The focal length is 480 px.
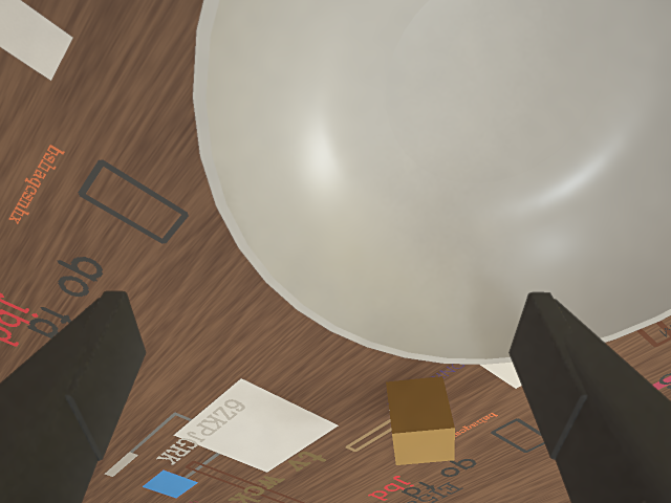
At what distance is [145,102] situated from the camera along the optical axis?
0.523ft

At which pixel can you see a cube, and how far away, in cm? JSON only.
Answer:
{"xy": [420, 420], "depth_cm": 23.3}

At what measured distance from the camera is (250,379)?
9.89 inches

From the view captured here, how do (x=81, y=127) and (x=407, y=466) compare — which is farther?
(x=407, y=466)

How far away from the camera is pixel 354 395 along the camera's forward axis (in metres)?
0.261

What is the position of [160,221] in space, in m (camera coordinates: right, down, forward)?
(-0.069, -0.012, 0.189)

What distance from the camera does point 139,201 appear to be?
7.21 inches

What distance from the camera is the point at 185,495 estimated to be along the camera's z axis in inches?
12.91

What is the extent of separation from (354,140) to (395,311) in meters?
0.063

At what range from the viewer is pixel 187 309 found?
219 millimetres

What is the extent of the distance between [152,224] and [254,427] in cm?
14.6

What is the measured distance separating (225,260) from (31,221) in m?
0.076

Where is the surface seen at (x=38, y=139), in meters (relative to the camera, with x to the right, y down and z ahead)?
(-0.104, -0.039, 0.167)

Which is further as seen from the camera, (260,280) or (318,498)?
(318,498)

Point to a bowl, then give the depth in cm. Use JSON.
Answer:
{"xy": [444, 162], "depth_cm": 17.0}

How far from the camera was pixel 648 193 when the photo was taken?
164 mm

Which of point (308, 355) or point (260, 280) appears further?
point (308, 355)

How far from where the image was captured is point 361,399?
0.864ft
